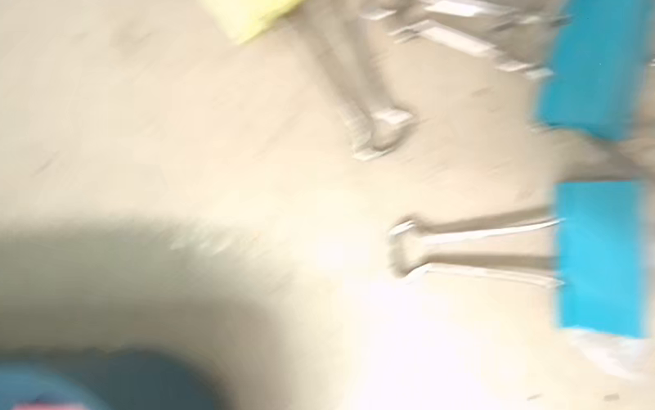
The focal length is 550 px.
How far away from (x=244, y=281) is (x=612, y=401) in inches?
6.18

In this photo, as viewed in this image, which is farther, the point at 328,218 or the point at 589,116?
the point at 328,218

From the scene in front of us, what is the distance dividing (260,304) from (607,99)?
0.522ft

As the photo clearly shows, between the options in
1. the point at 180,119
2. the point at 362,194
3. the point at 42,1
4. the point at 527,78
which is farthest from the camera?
the point at 42,1

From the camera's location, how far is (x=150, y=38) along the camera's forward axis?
26.2 centimetres

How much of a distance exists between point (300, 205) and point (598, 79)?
5.05 inches

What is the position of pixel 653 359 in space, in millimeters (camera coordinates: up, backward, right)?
(-56, -191, 125)

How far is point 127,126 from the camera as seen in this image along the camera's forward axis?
0.267m

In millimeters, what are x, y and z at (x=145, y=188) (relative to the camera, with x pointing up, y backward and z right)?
(7, -265, -74)

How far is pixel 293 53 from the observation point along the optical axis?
0.239 meters

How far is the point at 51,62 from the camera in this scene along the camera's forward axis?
27.9 centimetres

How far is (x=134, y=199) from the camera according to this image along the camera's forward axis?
0.267 meters

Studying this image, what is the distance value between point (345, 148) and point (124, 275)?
0.111 m

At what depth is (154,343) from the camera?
26.5cm

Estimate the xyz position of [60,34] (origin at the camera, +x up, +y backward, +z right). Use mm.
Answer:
(71, -277, -112)

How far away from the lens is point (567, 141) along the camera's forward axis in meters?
0.200

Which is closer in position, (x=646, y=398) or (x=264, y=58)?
(x=646, y=398)

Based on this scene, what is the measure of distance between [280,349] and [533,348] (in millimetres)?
105

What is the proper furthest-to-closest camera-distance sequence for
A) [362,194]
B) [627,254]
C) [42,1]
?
[42,1] > [362,194] > [627,254]

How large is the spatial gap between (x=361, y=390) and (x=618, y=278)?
0.369ft

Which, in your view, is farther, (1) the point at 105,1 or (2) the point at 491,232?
(1) the point at 105,1

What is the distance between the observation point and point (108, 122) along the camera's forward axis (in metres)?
0.270

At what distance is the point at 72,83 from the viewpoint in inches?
10.86
